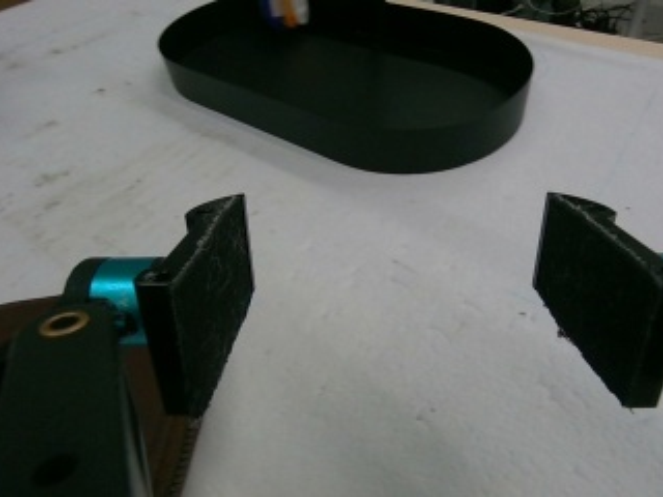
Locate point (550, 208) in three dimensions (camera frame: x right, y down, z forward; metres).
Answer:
(0.051, -0.009, 0.102)

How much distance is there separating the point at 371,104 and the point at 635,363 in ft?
0.867

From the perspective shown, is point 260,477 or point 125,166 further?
point 125,166

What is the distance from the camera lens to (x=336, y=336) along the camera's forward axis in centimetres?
18.8

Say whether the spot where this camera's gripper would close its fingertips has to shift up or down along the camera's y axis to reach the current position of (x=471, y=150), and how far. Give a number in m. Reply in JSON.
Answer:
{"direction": "up", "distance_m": 0.061}

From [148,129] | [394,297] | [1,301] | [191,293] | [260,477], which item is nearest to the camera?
[191,293]

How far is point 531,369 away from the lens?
167mm

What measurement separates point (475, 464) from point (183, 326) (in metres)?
0.118

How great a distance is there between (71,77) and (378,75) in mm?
266

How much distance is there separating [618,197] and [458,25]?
0.181 metres

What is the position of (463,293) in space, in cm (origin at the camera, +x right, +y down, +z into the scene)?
(5.8, 2.0, 19.5)

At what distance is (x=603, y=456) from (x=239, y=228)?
0.139 meters

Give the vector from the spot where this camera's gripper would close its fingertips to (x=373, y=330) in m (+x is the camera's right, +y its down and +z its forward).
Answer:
(0.002, 0.028, 0.076)

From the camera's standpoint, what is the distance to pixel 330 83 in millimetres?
337

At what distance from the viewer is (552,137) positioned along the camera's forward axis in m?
0.262

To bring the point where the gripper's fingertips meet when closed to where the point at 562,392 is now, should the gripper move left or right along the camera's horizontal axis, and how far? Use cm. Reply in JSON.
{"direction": "right", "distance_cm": 6.9}

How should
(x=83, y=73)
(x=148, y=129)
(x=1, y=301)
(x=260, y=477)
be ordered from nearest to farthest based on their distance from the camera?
(x=260, y=477) → (x=1, y=301) → (x=148, y=129) → (x=83, y=73)

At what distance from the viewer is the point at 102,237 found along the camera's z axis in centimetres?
25.0

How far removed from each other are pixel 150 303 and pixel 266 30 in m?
0.404

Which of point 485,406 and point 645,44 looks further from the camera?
point 645,44

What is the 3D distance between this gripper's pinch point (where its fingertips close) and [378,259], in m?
0.103

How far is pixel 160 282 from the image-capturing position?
0.074m

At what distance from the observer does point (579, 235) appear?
91 millimetres

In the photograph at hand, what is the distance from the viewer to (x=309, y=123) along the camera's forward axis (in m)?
0.262

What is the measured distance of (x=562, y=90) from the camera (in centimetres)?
29.6

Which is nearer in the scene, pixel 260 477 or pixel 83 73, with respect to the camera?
pixel 260 477

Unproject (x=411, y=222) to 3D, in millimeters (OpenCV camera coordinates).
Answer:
(41, -13, 228)
